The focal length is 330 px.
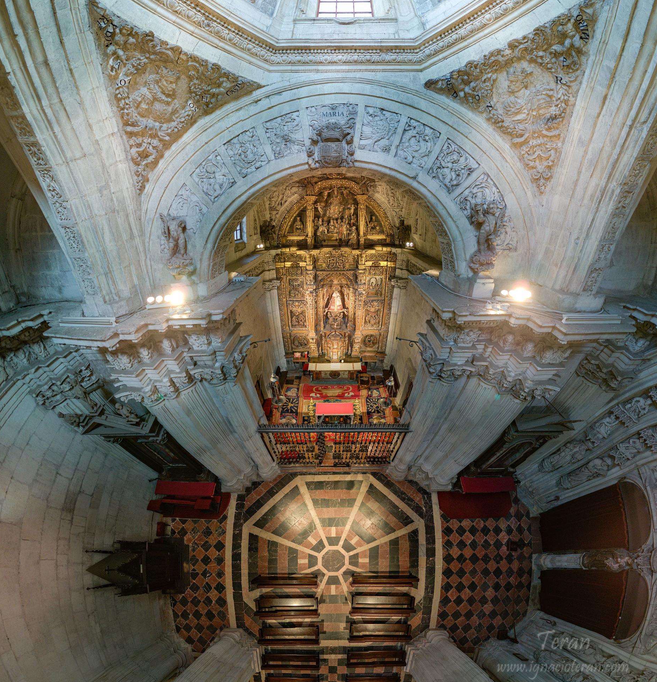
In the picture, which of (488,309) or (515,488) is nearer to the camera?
(488,309)

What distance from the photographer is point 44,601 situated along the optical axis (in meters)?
5.89

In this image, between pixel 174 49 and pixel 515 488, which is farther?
pixel 515 488

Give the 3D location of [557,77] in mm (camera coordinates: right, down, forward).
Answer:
(3229, -3706, 4683)

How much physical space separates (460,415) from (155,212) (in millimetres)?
7071

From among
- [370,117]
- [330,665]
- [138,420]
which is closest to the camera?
[370,117]

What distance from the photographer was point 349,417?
11016 millimetres

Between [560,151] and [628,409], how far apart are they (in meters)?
4.66

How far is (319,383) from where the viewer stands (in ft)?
44.0

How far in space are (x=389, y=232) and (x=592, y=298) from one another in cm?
830

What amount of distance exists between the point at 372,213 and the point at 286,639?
1316 cm

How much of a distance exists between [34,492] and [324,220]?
36.0 feet

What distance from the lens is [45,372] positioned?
5968mm

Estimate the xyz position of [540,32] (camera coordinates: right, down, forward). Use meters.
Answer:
(2.85, -4.14, 4.48)

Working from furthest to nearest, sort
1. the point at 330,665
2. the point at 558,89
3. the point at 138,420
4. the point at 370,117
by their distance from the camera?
the point at 330,665
the point at 138,420
the point at 370,117
the point at 558,89

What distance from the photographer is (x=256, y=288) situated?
11.6m

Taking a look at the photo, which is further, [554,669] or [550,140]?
[554,669]

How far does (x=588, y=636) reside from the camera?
6554 mm

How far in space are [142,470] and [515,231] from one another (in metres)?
10.2

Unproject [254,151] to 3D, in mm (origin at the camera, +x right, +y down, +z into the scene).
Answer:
(-1285, -3298, 5826)

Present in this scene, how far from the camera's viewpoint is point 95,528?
736cm

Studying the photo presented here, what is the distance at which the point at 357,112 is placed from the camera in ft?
18.7

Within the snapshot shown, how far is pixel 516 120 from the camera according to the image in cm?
522
